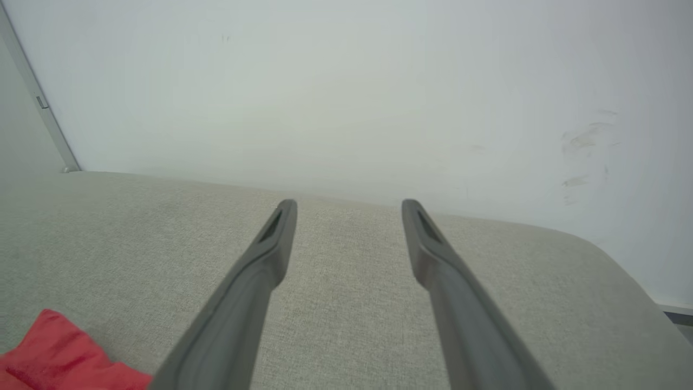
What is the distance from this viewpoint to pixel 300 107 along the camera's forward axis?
1.914ft

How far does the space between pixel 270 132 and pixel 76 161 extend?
0.759 m

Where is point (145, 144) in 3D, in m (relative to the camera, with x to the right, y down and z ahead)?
(-0.565, -0.135, 0.738)

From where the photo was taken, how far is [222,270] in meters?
0.306

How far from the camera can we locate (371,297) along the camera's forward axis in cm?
27.9

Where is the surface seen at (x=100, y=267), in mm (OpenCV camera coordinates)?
(-288, 89, 301)

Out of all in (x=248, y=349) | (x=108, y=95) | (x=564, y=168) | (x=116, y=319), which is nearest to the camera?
(x=248, y=349)

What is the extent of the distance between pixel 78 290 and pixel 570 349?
0.504m

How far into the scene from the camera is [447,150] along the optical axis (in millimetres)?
558

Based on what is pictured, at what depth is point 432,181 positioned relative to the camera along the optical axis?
1.957 ft

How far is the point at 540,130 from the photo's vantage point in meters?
0.501

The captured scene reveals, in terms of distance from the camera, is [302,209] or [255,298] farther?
[302,209]

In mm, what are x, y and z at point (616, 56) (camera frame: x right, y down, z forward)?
(457, -228, 420)

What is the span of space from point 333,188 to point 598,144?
0.546m

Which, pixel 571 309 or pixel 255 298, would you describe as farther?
pixel 571 309

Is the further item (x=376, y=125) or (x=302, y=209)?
(x=376, y=125)

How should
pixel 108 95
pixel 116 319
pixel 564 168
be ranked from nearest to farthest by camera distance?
1. pixel 116 319
2. pixel 564 168
3. pixel 108 95

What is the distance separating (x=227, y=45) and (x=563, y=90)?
0.662 metres

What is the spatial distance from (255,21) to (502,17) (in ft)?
1.492

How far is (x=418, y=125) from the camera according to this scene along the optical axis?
547mm

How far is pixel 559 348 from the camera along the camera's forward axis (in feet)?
0.790

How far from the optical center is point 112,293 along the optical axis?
10.66 inches

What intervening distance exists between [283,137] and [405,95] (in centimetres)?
29.0
